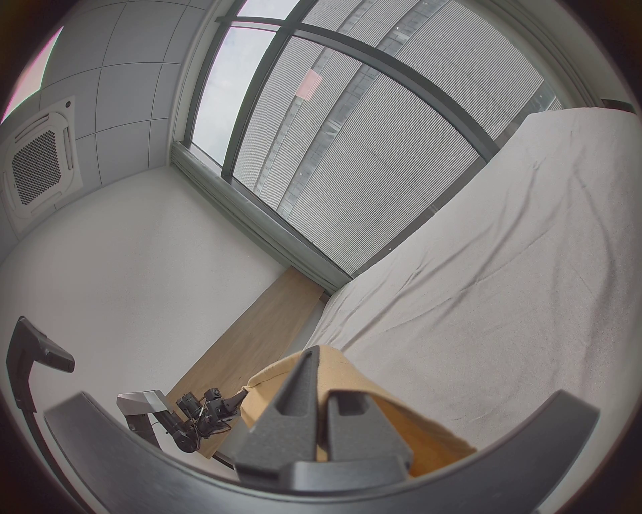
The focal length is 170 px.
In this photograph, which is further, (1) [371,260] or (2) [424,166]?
(1) [371,260]

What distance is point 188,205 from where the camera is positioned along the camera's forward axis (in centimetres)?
145.6

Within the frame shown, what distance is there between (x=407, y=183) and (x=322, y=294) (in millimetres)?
1153

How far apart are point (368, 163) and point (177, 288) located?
5.193 feet

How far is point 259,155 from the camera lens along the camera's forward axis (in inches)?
52.73

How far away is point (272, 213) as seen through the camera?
154.8cm

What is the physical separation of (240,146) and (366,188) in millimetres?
1228

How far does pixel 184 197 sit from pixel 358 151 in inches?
68.89

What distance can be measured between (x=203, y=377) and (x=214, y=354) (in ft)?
0.506

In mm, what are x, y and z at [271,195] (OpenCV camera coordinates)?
(-447, -564, 1505)

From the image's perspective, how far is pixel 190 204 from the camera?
1.482m

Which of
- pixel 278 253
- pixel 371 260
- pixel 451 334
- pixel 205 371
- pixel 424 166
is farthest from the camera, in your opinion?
pixel 278 253

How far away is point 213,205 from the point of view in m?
1.604

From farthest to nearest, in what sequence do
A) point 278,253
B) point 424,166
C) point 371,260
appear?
point 278,253
point 371,260
point 424,166

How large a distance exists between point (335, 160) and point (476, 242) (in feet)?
3.311

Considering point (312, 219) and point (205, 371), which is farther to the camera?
point (312, 219)

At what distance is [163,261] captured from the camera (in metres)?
1.046

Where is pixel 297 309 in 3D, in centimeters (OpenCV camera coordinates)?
(-17.8, 40.9, 134.1)

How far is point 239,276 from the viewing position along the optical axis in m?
1.339

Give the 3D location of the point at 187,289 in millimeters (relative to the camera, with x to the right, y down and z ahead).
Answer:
(-949, 227, 1044)

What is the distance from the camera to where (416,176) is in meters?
0.947

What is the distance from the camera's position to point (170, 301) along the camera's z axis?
929mm

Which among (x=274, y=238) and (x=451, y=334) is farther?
(x=274, y=238)
